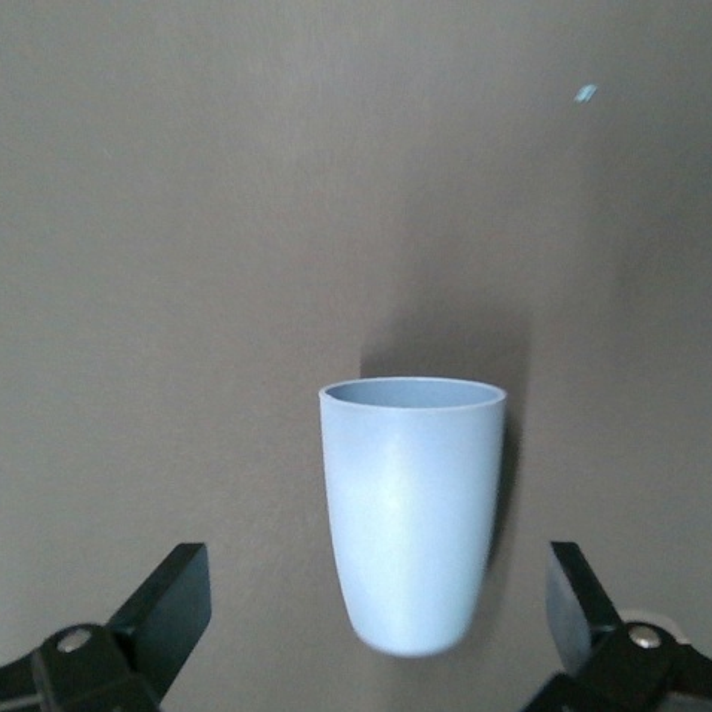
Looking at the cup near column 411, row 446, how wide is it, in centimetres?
Roughly 6.7cm
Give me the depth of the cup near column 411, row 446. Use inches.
Roughly 8.1in
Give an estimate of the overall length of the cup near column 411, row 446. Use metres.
Roughly 0.117m
